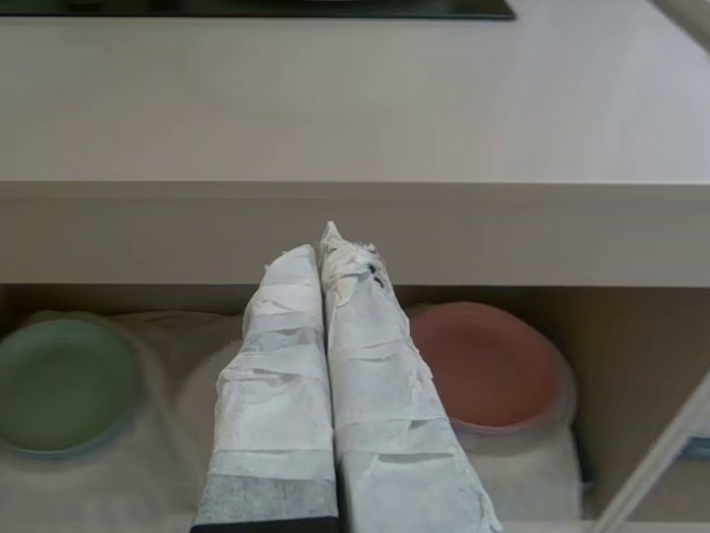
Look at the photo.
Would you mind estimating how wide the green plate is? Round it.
19 centimetres
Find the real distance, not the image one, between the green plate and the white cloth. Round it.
17 centimetres
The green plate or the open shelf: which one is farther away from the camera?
the green plate
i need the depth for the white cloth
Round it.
77 centimetres
